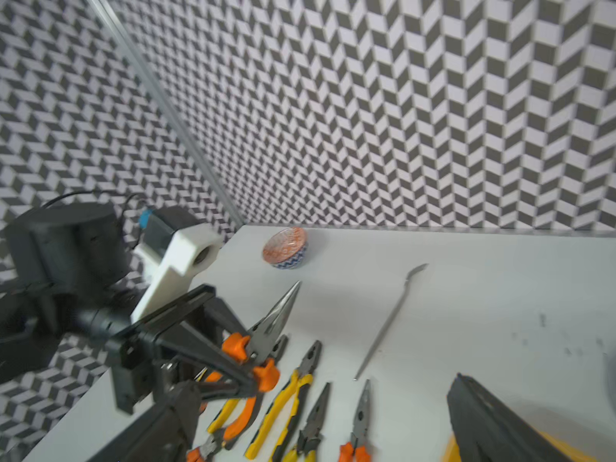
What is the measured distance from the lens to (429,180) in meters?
0.48

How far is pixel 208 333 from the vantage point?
0.23 m

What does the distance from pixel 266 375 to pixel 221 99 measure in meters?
0.60

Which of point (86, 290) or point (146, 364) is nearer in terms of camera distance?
point (146, 364)

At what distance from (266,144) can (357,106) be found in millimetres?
250

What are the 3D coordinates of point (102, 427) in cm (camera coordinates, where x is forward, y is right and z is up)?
(46.0, -38.1, -34.0)

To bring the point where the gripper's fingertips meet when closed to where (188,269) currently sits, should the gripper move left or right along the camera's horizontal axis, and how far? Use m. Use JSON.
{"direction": "left", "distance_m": 0.086}

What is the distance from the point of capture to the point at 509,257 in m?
0.42

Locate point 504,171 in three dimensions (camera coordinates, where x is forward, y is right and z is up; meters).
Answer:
(0.405, 0.306, 0.087)

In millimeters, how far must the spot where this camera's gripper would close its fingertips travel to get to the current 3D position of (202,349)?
128

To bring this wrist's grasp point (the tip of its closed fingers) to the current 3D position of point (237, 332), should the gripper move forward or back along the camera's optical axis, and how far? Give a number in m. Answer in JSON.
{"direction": "forward", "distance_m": 0.124}

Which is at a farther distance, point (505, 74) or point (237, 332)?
point (505, 74)

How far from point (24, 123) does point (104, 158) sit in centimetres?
13.6

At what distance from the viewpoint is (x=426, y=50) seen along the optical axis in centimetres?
36.9

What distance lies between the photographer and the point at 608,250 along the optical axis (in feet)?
1.23

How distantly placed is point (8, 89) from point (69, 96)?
91mm

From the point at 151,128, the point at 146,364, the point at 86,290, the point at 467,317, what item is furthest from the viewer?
the point at 151,128

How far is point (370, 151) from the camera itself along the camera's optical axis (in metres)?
0.50

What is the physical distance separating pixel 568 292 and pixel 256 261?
0.59 metres

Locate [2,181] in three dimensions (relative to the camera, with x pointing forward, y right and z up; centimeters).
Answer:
(51.2, -60.2, 9.1)

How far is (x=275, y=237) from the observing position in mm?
662

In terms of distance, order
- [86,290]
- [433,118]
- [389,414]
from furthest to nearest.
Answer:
[433,118]
[389,414]
[86,290]

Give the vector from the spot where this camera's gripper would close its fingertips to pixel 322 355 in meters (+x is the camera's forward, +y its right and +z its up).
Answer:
(0.315, 0.023, -0.133)

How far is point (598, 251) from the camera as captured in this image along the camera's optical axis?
0.38 meters

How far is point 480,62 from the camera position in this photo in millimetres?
348

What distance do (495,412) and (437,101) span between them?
0.43 meters

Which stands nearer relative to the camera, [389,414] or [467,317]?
[389,414]
